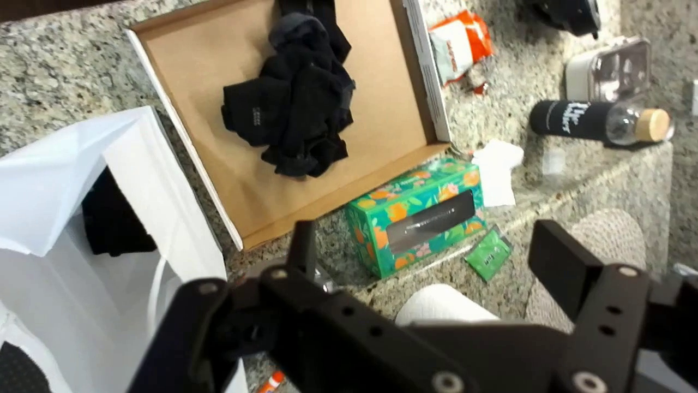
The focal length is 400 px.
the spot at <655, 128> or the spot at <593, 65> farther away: The spot at <593, 65>.
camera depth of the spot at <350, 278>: 68 centimeters.
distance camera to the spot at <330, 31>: 58 centimeters.
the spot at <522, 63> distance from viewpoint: 78 centimeters.
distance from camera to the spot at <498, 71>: 76 centimeters.
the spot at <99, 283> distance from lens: 49 centimeters.
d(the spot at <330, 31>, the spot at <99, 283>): 45 centimeters.
